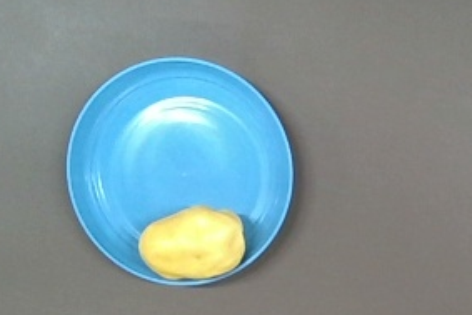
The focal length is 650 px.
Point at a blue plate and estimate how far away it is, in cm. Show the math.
Location: (179, 134)
Edge pixels: (67, 171), (292, 171)
Span in the image = 292 − 67 = 225 px
Real span ≈ 19.9 cm
Depth = focal length × real span ÷ span in the image = 650 × 19.9 ÷ 225 = 57.5 cm
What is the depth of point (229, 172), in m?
0.585
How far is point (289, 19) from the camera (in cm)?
56.9
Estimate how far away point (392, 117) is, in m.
0.581
